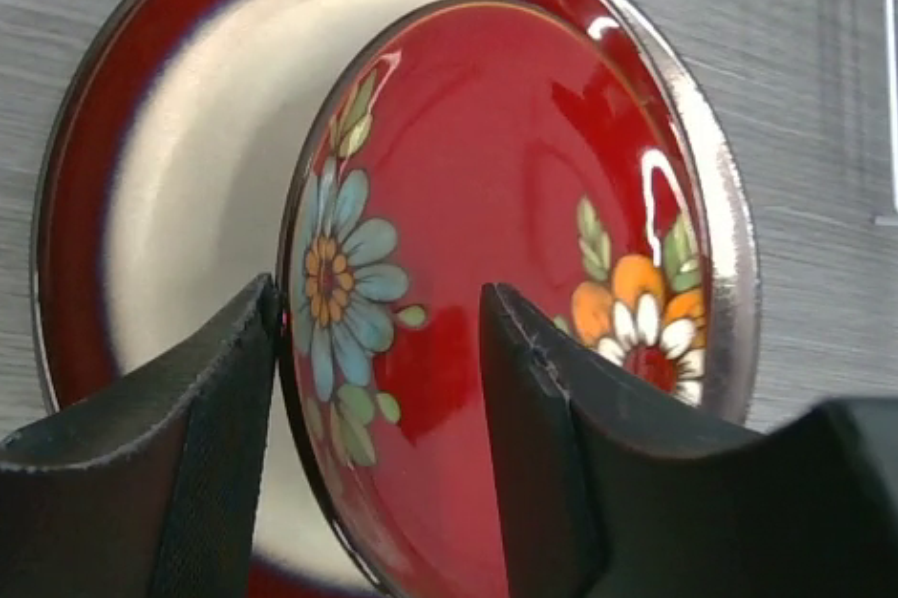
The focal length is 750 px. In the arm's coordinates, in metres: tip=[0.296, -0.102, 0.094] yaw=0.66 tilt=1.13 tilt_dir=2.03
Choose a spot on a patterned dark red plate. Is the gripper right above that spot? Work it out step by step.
Patterned dark red plate: pixel (199, 90)
Spot straight below the gripper: (352, 309)
Gap right in the picture ≈ -0.033 m
Gap up in the picture ≈ 0.054 m
Picture right, in the arm's axes = (cos(yaw), sin(yaw)) = (cos(0.66), sin(0.66)) = (0.790, 0.613)
Picture up, in the arm's axes = (-sin(yaw), cos(yaw)) = (-0.613, 0.790)
Move = gap right * picture right + gap up * picture up = -0.033 * (0.790, 0.613) + 0.054 * (-0.613, 0.790) = (-0.059, 0.022) m
Target = tip + move = (0.296, -0.102) + (-0.059, 0.022) = (0.237, -0.080) m
Length of the move = sqrt((-0.059)^2 + 0.022^2) = 0.063 m
Lined up (within 0.02 m)? 0.063 >= 0.02, so no
